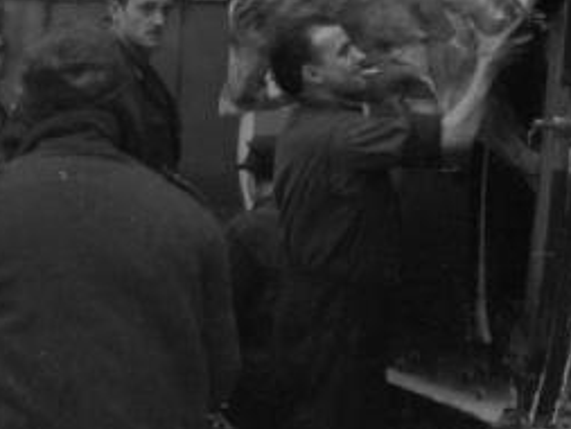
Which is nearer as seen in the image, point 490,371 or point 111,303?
point 111,303

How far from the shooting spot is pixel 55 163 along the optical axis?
3705 millimetres

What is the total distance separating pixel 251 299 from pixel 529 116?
1.04m

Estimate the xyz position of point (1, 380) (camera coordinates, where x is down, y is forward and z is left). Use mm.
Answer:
(283, 3654, 485)

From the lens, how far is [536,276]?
220 inches

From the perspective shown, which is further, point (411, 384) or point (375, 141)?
point (411, 384)

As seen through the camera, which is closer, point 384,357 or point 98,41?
point 98,41

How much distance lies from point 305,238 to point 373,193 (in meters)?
0.22

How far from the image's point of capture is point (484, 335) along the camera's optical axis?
636 cm

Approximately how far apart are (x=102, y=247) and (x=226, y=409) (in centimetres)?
243

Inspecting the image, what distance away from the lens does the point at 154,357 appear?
370 centimetres

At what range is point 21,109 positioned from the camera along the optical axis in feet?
12.6

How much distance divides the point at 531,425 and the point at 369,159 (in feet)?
2.66

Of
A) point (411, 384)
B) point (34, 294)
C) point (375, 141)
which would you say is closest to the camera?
point (34, 294)

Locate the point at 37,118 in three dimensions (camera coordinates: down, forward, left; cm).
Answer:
(-17, 379, 44)

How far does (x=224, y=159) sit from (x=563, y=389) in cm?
236

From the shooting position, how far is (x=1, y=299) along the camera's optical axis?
366cm

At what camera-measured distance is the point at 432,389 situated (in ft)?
21.7

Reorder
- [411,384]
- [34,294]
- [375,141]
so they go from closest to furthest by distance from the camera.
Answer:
[34,294]
[375,141]
[411,384]

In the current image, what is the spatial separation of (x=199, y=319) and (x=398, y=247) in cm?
208

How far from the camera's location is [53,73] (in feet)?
12.4

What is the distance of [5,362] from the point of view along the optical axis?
365 cm

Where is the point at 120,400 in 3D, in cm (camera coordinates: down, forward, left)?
(32, 366, 28)
